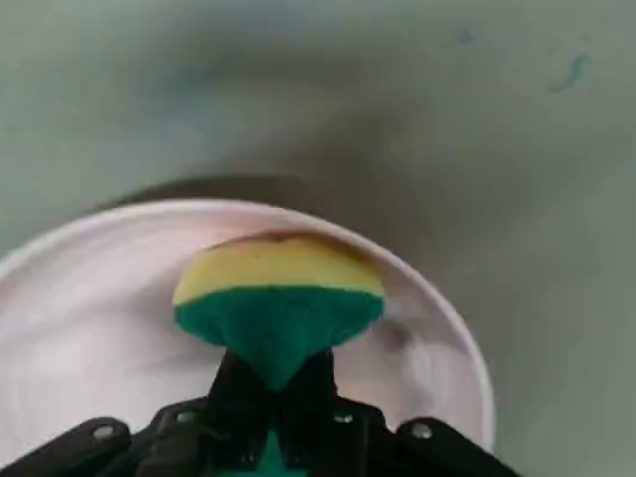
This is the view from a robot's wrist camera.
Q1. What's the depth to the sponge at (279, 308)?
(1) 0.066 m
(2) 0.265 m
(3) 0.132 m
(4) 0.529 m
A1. (3)

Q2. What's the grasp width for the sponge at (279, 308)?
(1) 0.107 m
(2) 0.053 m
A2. (2)

